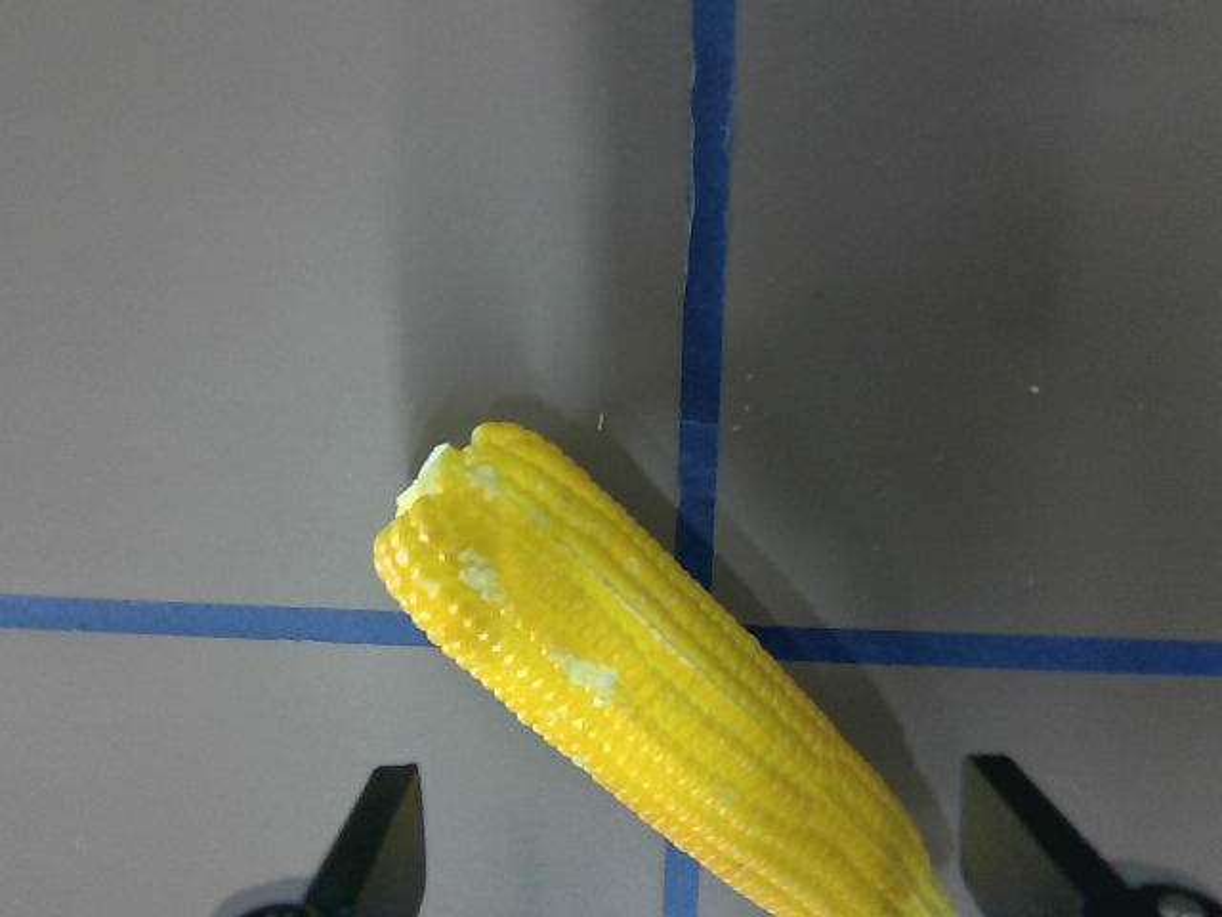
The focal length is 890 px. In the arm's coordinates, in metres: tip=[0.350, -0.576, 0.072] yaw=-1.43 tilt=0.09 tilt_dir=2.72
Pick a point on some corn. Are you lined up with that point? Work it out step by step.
Corn: pixel (524, 572)
Where the gripper would land: (681, 702)
Gap right in the picture: about -0.032 m
Gap up in the picture: about 0.030 m
Picture right, in the arm's axes = (cos(yaw), sin(yaw)) = (cos(-1.43), sin(-1.43)) = (0.140, -0.990)
Picture up, in the arm's axes = (-sin(yaw), cos(yaw)) = (0.990, 0.140)
Move = gap right * picture right + gap up * picture up = -0.032 * (0.140, -0.990) + 0.030 * (0.990, 0.140) = (0.025, 0.036) m
New position = tip + move = (0.350, -0.576) + (0.025, 0.036) = (0.375, -0.540) m
Length of the move = sqrt(0.025^2 + 0.036^2) = 0.044 m
Lined up (within 0.02 m)? 0.044 >= 0.02, so no
